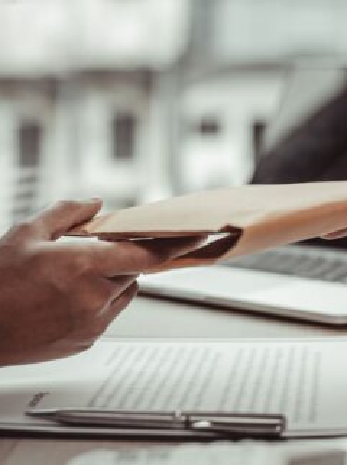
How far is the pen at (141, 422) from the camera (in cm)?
55.5
